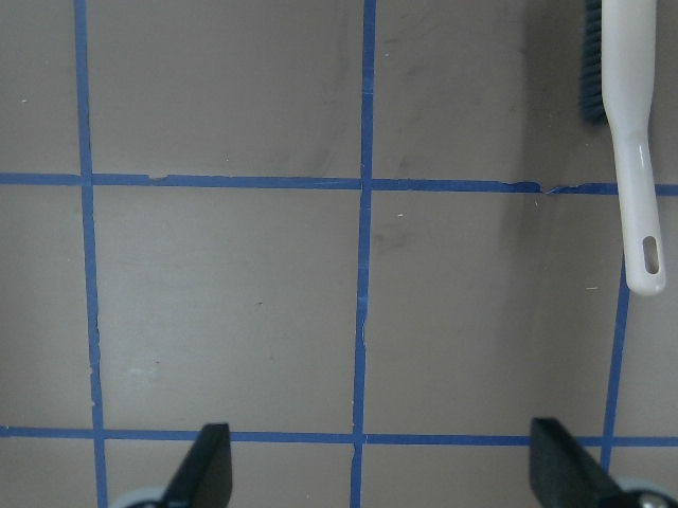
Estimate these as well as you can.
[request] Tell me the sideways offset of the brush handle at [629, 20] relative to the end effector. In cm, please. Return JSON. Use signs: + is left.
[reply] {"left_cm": -20.1}
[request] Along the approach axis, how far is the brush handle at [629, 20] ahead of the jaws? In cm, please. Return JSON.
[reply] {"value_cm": 21.9}
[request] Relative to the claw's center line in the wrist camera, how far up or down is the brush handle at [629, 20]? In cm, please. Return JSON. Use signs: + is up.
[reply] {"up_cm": 21.2}
